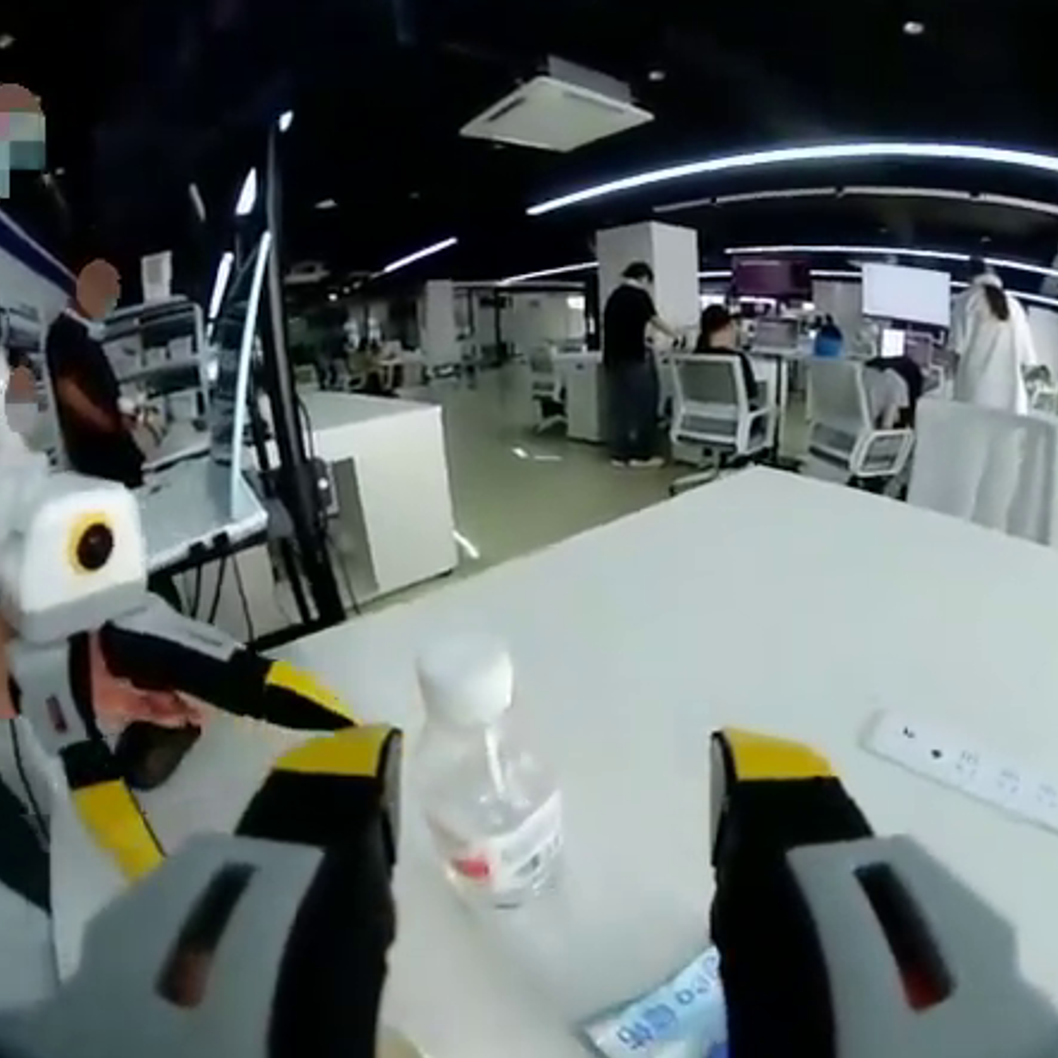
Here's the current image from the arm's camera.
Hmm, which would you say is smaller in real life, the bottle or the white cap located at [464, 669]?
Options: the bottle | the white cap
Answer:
the white cap
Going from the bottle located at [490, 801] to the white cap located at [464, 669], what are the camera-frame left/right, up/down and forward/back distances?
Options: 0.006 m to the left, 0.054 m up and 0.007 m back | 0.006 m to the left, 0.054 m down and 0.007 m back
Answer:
0.006 m to the left, 0.054 m up and 0.007 m back
